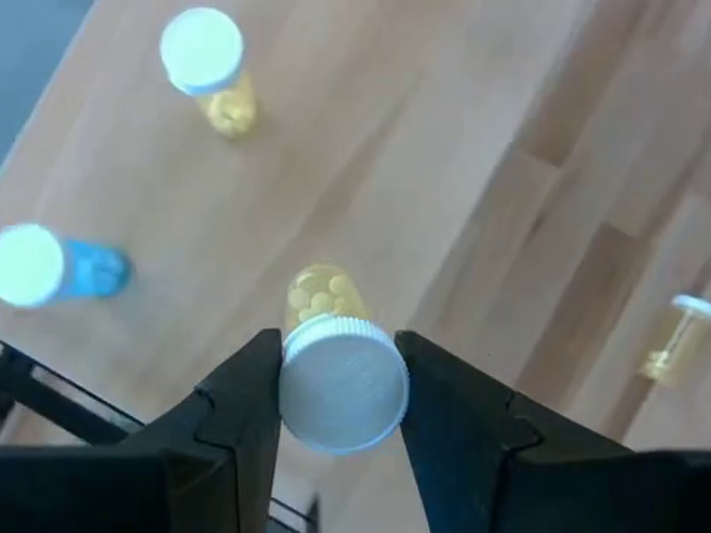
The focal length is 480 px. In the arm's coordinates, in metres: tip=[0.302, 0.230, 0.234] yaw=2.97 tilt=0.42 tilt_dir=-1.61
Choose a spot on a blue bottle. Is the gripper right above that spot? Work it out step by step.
Blue bottle: at (49, 267)
Spot straight below the gripper: (346, 354)
Gap right in the picture ≈ -0.094 m
Gap up in the picture ≈ 0.023 m
Picture right, in the arm's axes = (cos(yaw), sin(yaw)) = (cos(2.97), sin(2.97)) = (-0.985, 0.171)
Picture up, in the arm's axes = (-sin(yaw), cos(yaw)) = (-0.171, -0.985)
Move = gap right × picture right + gap up × picture up = -0.094 × (-0.985, 0.171) + 0.023 × (-0.171, -0.985) = (0.089, -0.039) m
Target = tip + move = (0.302, 0.230) + (0.089, -0.039) = (0.391, 0.191) m
Length of the move = √(0.089² + (-0.039)²) = 0.097 m
Lined up (within 0.02 m)? 0.097 ≥ 0.02, so no
